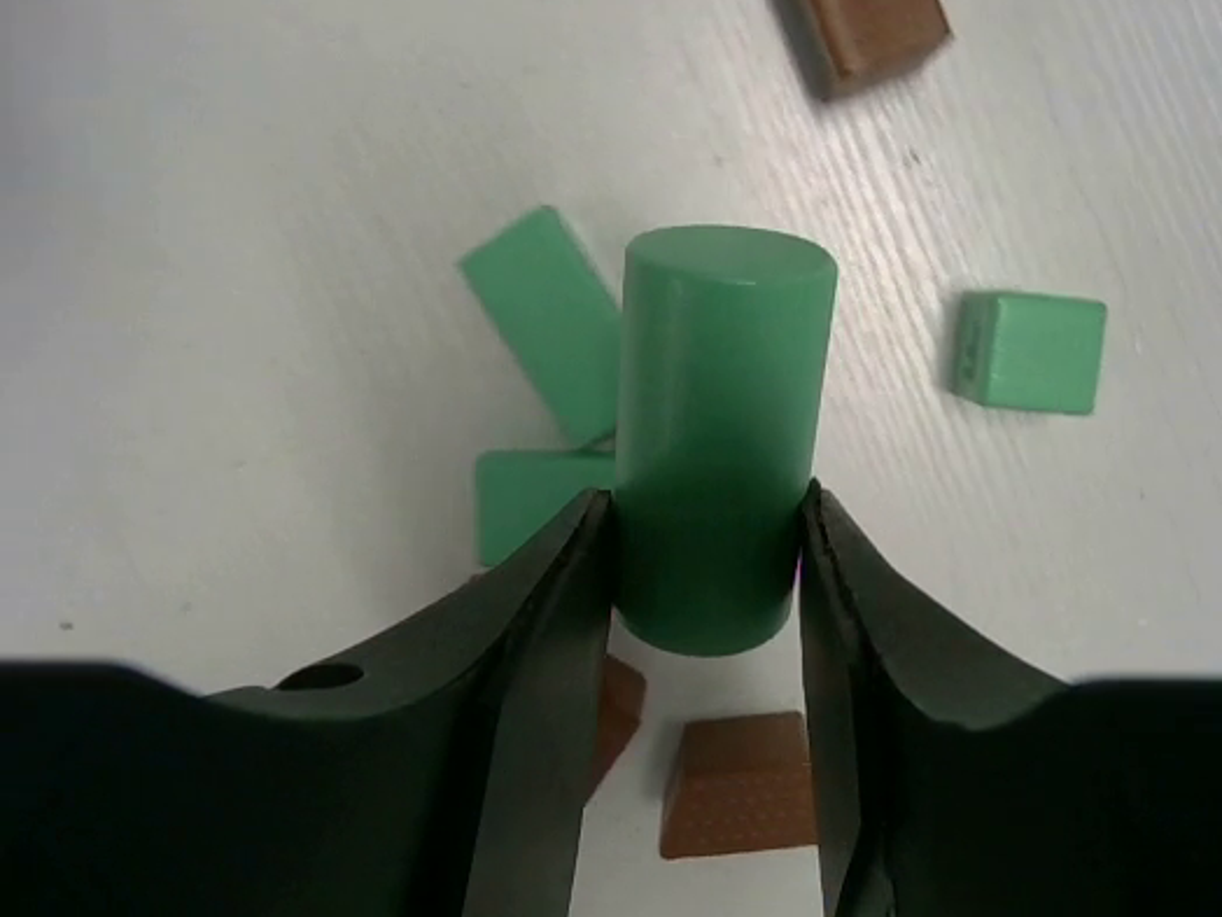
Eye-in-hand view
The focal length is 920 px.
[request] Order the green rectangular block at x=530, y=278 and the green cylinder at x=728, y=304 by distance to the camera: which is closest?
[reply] the green cylinder
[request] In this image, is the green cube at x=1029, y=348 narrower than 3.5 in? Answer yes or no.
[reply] yes
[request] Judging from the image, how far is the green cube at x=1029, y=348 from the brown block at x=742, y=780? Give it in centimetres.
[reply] around 13 cm
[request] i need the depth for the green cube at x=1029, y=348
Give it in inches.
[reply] around 9 in
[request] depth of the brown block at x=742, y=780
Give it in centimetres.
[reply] around 24 cm
